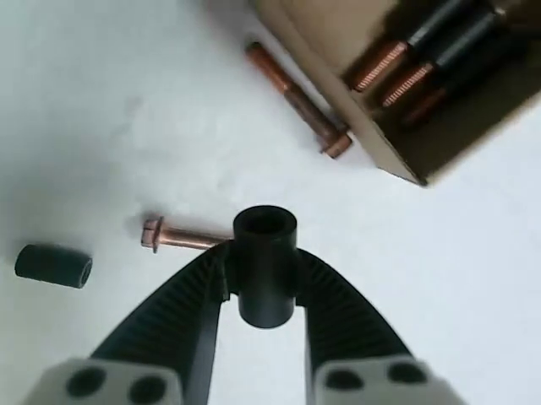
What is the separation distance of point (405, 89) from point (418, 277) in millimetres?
114

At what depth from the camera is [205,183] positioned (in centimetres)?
21.1

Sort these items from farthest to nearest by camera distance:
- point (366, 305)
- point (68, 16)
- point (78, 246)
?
point (78, 246), point (68, 16), point (366, 305)

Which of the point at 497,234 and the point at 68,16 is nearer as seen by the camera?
the point at 68,16

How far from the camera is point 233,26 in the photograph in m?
0.191

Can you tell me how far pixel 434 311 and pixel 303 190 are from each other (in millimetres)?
117

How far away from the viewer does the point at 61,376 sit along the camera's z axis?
7.3 cm

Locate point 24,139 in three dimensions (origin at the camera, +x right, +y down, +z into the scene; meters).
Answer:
(-0.132, -0.033, 0.198)

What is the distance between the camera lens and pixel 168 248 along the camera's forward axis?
0.218m

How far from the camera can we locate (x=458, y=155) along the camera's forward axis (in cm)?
16.0

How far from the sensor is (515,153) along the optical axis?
0.725 ft

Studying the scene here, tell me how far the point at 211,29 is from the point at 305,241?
0.408 ft

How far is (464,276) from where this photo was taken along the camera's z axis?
0.782ft

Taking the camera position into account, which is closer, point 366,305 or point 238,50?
point 366,305

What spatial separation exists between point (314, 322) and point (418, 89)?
152 mm

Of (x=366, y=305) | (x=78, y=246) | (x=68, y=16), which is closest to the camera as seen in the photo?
(x=366, y=305)

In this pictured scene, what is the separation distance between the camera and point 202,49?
19.3cm

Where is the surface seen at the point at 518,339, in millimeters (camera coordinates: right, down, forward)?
(159, 91, 253)

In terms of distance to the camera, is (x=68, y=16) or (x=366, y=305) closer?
(x=366, y=305)

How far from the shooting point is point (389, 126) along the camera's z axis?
0.204 metres

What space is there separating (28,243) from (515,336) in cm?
30.5

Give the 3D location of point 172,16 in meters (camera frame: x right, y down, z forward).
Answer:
(-0.052, -0.092, 0.188)

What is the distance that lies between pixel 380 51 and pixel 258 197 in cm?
9.9
